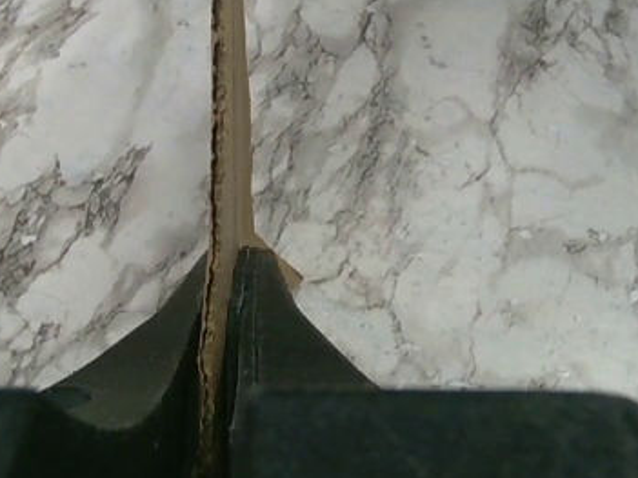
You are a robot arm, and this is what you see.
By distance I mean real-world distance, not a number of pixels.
How far is the spot at (591, 191) from the spot at (529, 342)? Spell it out. one hundred nine millimetres
Tell me the distance from the viewpoint to the spot at (251, 348). Spell it out. ninety-two millimetres
How far is the spot at (251, 348) away from the spot at (169, 409)? Spell it out. twenty-one millimetres
Is it the spot at (409, 17) or the spot at (169, 409) that's farther from the camera? the spot at (409, 17)
Work out how far the spot at (529, 342) is from the camera's viewpoint. Spell it out. four hundred millimetres
How far back from the lens is the spot at (173, 224)? Spell it out. four hundred fourteen millimetres
Not the pixel distance, the real one: how far is the spot at (173, 224) from the spot at (409, 17)? Spell it out. two hundred twenty-seven millimetres
